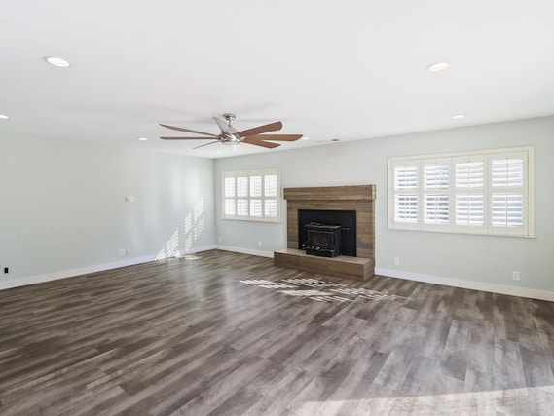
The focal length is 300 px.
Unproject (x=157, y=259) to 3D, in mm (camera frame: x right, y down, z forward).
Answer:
(-2803, 1204, 6836)

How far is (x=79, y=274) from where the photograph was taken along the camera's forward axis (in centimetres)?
550

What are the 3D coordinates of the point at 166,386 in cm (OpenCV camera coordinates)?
(-86, 137, 226)

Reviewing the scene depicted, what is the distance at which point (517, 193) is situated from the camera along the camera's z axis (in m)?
4.38

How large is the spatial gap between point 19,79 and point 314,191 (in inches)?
190

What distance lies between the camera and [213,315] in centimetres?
366

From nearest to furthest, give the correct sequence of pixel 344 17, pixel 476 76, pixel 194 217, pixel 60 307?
pixel 344 17, pixel 476 76, pixel 60 307, pixel 194 217

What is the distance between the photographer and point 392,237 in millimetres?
5436

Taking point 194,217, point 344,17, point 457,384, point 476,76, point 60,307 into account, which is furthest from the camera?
point 194,217

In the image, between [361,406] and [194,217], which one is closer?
[361,406]

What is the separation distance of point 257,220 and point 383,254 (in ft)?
10.0

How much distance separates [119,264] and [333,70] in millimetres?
5717

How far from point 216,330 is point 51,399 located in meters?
1.51

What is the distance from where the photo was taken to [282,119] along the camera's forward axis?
13.4 feet

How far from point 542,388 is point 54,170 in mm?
6934

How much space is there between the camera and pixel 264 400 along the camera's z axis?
2.13 m

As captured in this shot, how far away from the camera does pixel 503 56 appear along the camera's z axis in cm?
241

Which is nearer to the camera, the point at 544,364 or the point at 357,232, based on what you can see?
the point at 544,364

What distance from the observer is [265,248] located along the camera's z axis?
725 centimetres

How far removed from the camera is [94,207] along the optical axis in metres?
5.74

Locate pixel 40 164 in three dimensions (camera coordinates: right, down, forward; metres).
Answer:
(-4.12, -0.76, 5.00)

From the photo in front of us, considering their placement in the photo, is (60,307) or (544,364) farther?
(60,307)

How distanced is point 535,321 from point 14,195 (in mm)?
7546
